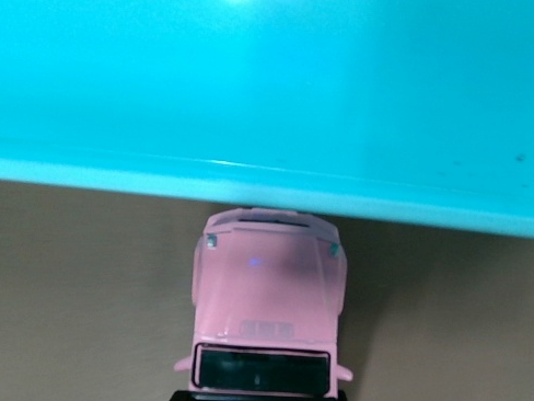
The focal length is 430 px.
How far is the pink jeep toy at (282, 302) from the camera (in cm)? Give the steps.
Actual size: about 4.9 cm
Opposite edges: (193, 299), (341, 304)
Apparent size = sqrt((341 - 193)^2 + (304 - 299)^2) = 148 px
Depth = focal length * actual size / apparent size = 430 * 4.9 / 148 = 14.2 cm
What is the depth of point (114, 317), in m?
0.188
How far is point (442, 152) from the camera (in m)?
0.178
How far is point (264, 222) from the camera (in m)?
0.142
